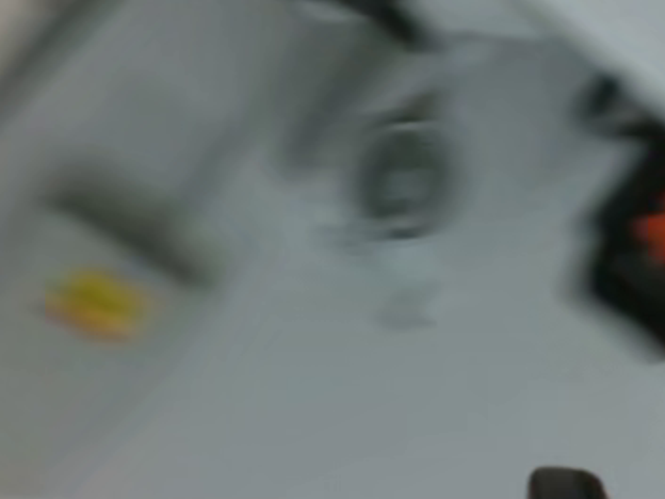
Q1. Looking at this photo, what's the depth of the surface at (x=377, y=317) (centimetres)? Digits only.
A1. 330

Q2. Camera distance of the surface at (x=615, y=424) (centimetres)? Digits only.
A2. 343

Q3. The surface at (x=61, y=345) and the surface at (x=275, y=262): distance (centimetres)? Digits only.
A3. 62

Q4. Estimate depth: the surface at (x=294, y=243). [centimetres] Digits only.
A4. 322

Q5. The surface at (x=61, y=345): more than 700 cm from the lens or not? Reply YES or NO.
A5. NO

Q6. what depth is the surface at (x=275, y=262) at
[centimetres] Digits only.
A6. 322

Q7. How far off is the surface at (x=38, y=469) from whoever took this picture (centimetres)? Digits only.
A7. 324

